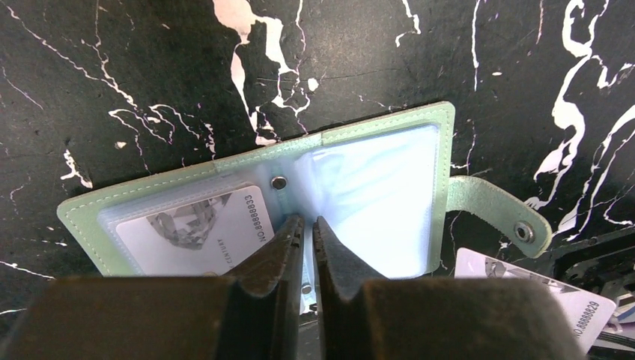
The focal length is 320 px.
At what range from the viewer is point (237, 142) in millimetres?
124

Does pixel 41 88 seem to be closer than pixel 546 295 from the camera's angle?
No

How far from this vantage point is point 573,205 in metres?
0.20

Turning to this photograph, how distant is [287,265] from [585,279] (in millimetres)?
277

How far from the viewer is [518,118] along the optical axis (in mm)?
150

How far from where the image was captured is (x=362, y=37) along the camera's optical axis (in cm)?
11.4

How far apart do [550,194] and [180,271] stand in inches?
8.09

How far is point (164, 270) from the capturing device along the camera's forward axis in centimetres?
14.4

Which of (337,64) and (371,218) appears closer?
(337,64)

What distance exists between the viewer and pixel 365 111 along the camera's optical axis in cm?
13.0

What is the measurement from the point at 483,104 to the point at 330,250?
3.88 inches

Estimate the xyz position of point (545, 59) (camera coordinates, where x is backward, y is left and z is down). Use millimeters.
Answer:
(-137, -100, -53)

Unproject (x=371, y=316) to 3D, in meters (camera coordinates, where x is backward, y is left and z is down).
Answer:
(-0.032, -0.006, 0.013)

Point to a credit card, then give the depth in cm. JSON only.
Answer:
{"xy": [581, 306], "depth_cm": 12.0}

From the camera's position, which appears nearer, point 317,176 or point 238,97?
point 238,97

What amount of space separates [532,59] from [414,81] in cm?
5.4

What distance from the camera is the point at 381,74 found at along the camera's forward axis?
0.12 meters

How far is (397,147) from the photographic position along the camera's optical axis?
13.9 centimetres
